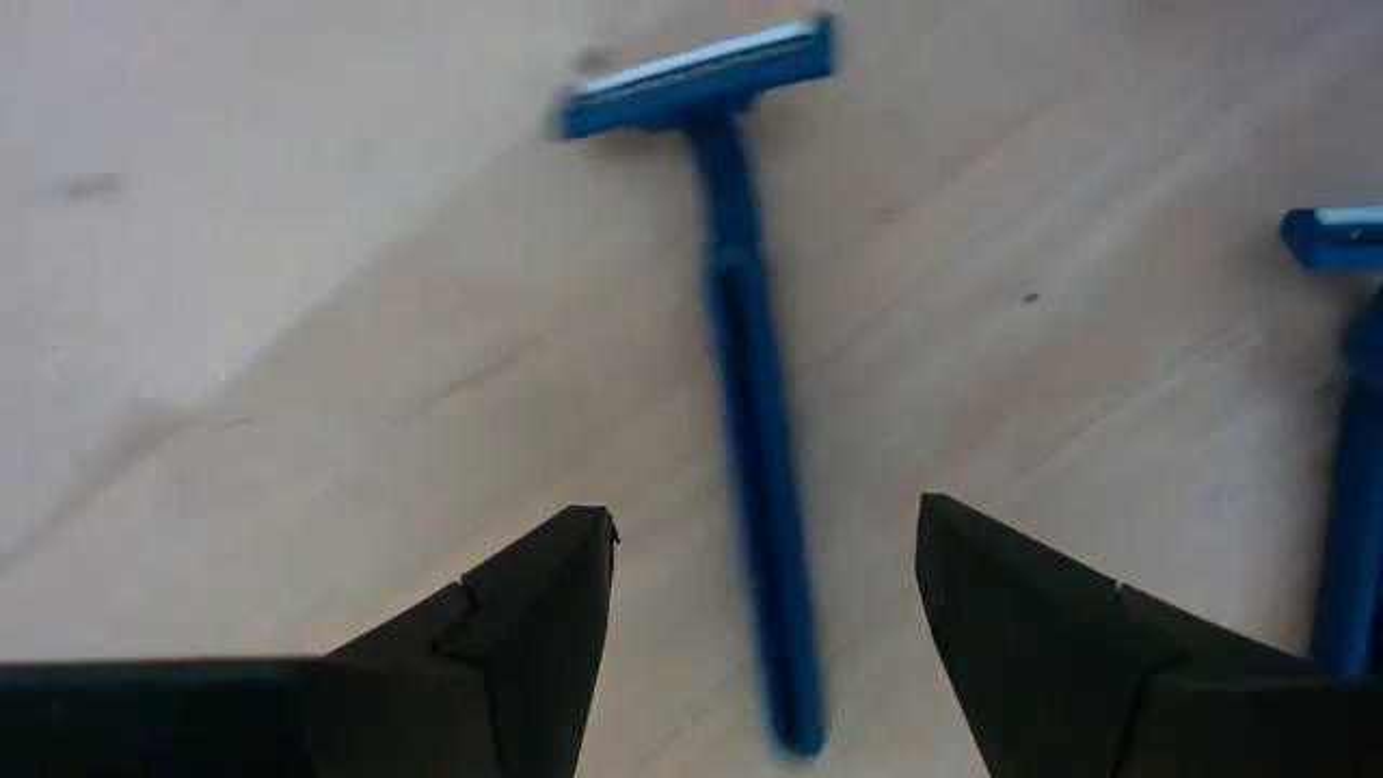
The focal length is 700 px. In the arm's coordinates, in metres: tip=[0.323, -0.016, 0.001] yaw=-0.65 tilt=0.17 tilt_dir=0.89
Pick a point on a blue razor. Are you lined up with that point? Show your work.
Blue razor: at (744, 390)
Spot straight below the gripper: (758, 502)
Offset right in the image ≈ -0.002 m
Offset up in the image ≈ 0.019 m
Image right, in the arm's axes = (cos(yaw), sin(yaw)) = (cos(-0.65), sin(-0.65)) = (0.796, -0.605)
Image up, in the arm's axes = (-sin(yaw), cos(yaw)) = (0.605, 0.796)
Move = offset right × image right + offset up × image up = -0.002 × (0.796, -0.605) + 0.019 × (0.605, 0.796) = (0.010, 0.016) m
Target = tip + move = (0.323, -0.016) + (0.010, 0.016) = (0.333, 0.000) m
Distance to move = √(0.010² + 0.016²) = 0.019 m
Lined up (within 0.02 m)? 0.019 < 0.02, so yes
